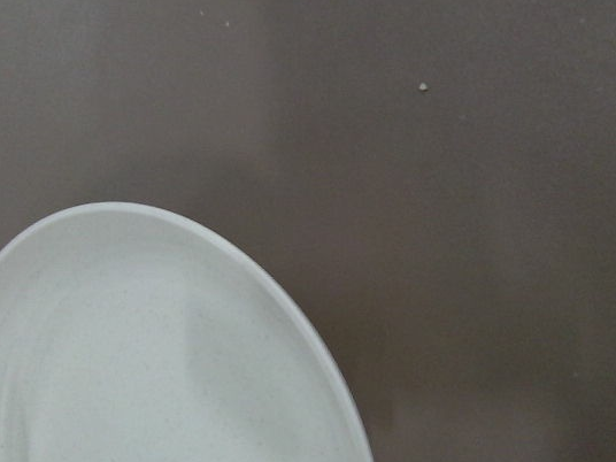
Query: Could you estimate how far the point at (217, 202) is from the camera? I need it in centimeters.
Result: From where the picture was taken, the point at (217, 202) is about 23.0 cm away.
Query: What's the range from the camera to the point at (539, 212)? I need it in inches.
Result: Measured from the camera, the point at (539, 212) is 6.9 in away.
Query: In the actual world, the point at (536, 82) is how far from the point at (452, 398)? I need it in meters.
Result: The estimated distance from the point at (452, 398) to the point at (536, 82) is 0.114 m.
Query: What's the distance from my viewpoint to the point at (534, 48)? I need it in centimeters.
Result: From where the picture was taken, the point at (534, 48) is about 17.6 cm away.
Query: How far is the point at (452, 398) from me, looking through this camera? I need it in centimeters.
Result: From the viewpoint of this photo, the point at (452, 398) is 18.9 cm away.
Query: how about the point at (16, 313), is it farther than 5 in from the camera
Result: Yep.
